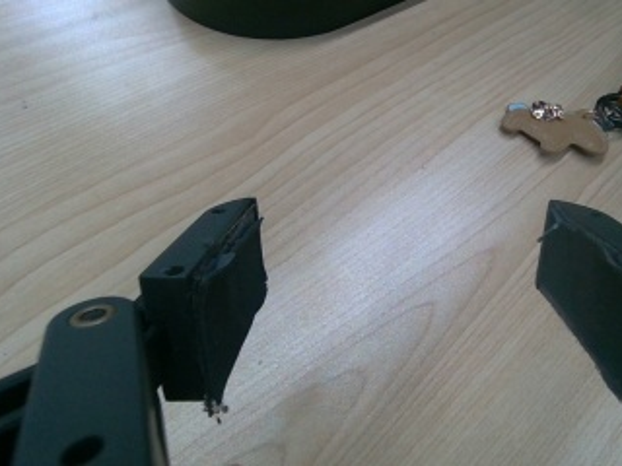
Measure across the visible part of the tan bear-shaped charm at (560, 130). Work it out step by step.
Physical size ≈ 5.8 cm
Edge pixels: (502, 124), (606, 136)
Apparent size = √((606 − 502)² + (136 − 124)²) = 105 px
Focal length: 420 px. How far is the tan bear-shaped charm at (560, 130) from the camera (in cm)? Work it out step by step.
Distance = focal length × physical size ÷ apparent size = 420 × 5.8 ÷ 105 = 23.2 cm
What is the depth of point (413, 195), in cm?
20.0
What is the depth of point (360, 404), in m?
0.15
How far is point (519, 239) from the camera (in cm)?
19.2
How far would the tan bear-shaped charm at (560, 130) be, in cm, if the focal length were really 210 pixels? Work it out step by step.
Distance = focal length × physical size ÷ apparent size = 210 × 5.8 ÷ 105 = 11.6 cm
